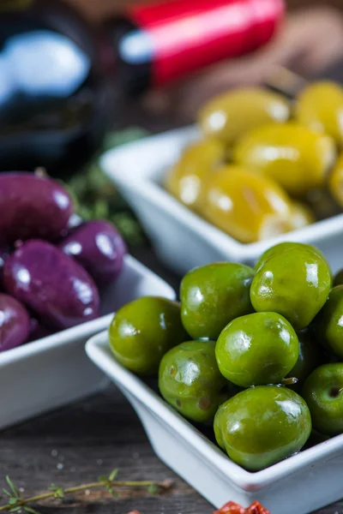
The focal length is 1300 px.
Quick check: how far is the purple olive seen at (51,284) from the green olive seen at (288,156)? (in cm) Number only. 9.8
closer one? the purple olive seen at (51,284) / the surface at (69,165) purple olive seen at (51,284)
When you look at this picture and think about how far things are from the camera, which would you say is nearer, the surface at (235,210) or the surface at (94,74)? surface at (235,210)
How far into the scene is the green olive seen at (288,156), counting from the camera? (in cm) Number only. 37.9
